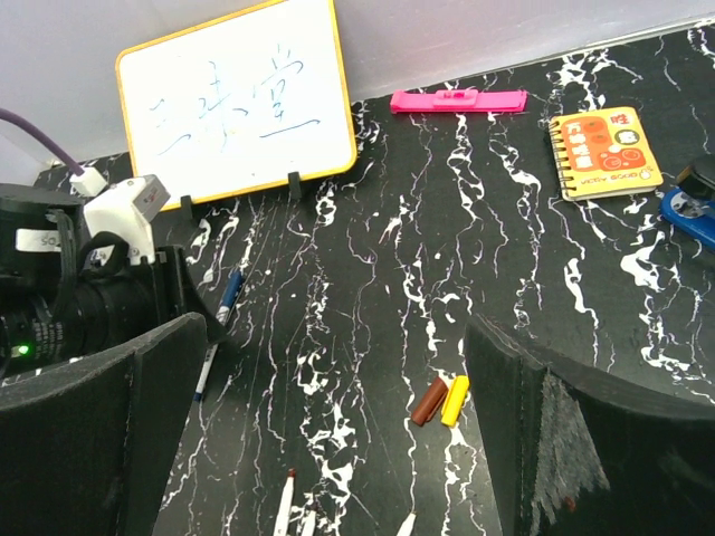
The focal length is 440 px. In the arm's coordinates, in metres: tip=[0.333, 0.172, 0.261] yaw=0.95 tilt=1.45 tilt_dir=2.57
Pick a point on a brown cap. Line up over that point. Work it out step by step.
Brown cap: at (436, 395)
Where the gripper would land: (449, 448)
Error right in the picture ≈ -0.004 m
Error up in the picture ≈ 0.040 m
Picture right, in the arm's axes = (cos(yaw), sin(yaw)) = (cos(0.95), sin(0.95)) = (0.582, 0.813)
Picture up, in the arm's axes = (-sin(yaw), cos(yaw)) = (-0.813, 0.582)
Move = error right × picture right + error up × picture up = -0.004 × (0.582, 0.813) + 0.040 × (-0.813, 0.582) = (-0.035, 0.020) m
New position = tip + move = (0.333, 0.172) + (-0.035, 0.020) = (0.298, 0.192) m
Distance to move = √((-0.035)² + 0.020²) = 0.040 m
Lined up to begin with (within 0.02 m)? 0.040 ≥ 0.02, so no
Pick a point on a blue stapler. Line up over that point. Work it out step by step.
Blue stapler: at (688, 203)
Where the gripper would land: (449, 448)
Error right in the picture ≈ 0.227 m
Error up in the picture ≈ 0.177 m
Picture right, in the arm's axes = (cos(yaw), sin(yaw)) = (cos(0.95), sin(0.95)) = (0.582, 0.813)
Picture up, in the arm's axes = (-sin(yaw), cos(yaw)) = (-0.813, 0.582)
Move = error right × picture right + error up × picture up = 0.227 × (0.582, 0.813) + 0.177 × (-0.813, 0.582) = (-0.012, 0.288) m
New position = tip + move = (0.333, 0.172) + (-0.012, 0.288) = (0.321, 0.460) m
Distance to move = √((-0.012)² + 0.288²) = 0.288 m
Lined up to begin with (within 0.02 m)? 0.288 ≥ 0.02, so no
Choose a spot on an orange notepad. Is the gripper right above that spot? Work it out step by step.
Orange notepad: at (604, 156)
Where the gripper would land: (449, 448)
Error right in the picture ≈ 0.181 m
Error up in the picture ≈ 0.247 m
Picture right, in the arm's axes = (cos(yaw), sin(yaw)) = (cos(0.95), sin(0.95)) = (0.582, 0.813)
Picture up, in the arm's axes = (-sin(yaw), cos(yaw)) = (-0.813, 0.582)
Move = error right × picture right + error up × picture up = 0.181 × (0.582, 0.813) + 0.247 × (-0.813, 0.582) = (-0.095, 0.291) m
New position = tip + move = (0.333, 0.172) + (-0.095, 0.291) = (0.238, 0.463) m
Distance to move = √((-0.095)² + 0.291²) = 0.306 m
Lined up (within 0.02 m)? 0.306 ≥ 0.02, so no
